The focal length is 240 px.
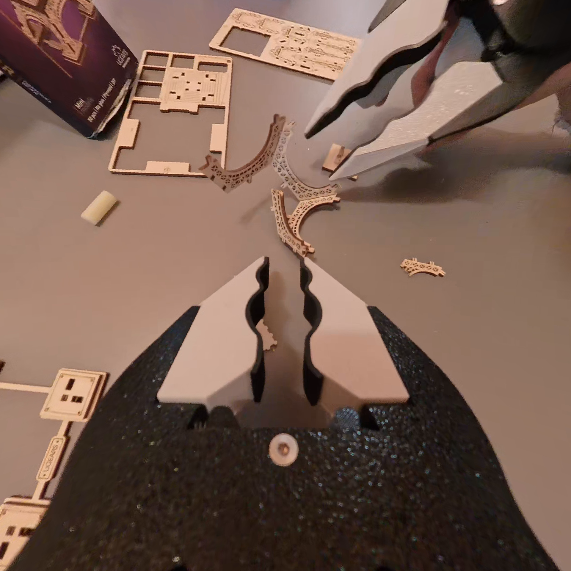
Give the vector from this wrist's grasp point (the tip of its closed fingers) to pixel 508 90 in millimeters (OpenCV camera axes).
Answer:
(122, -92, -22)

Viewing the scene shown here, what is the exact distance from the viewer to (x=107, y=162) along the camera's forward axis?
196 mm

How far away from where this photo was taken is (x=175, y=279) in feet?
0.54

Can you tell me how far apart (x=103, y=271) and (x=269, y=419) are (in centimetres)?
14.6

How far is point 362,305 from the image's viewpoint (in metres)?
0.10

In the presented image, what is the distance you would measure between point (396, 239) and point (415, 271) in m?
0.03

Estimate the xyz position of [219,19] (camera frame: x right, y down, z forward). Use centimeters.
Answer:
(-7.8, -31.7, 28.6)

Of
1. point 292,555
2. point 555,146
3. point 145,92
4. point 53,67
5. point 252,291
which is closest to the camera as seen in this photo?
point 292,555

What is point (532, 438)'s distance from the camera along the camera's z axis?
14.6 centimetres

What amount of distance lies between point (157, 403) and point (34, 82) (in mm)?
243

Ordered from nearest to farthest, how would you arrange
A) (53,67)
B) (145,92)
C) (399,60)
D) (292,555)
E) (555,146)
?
1. (292,555)
2. (399,60)
3. (53,67)
4. (145,92)
5. (555,146)

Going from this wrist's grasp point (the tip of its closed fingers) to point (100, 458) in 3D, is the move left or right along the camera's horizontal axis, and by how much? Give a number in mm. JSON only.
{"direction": "left", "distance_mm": 40}

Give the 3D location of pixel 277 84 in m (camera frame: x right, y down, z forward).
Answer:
(-0.009, -0.210, 0.251)

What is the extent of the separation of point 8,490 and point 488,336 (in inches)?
11.42

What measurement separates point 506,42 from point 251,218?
17.4cm

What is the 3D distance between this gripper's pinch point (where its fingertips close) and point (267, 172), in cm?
10.0

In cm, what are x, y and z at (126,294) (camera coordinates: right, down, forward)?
(-10.5, 0.6, 15.8)

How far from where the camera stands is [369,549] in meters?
0.04

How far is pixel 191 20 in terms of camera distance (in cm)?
28.1

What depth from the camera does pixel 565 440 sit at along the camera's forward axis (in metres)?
0.15

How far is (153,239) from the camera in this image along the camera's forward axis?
0.571 feet

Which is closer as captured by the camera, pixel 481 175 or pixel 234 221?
pixel 234 221

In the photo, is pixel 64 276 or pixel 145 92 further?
pixel 145 92

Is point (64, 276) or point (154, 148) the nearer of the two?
point (64, 276)

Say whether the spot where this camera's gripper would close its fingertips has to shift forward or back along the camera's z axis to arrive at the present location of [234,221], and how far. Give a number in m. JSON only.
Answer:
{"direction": "forward", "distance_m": 0.033}

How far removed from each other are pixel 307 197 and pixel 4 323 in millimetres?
216

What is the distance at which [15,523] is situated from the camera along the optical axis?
109mm
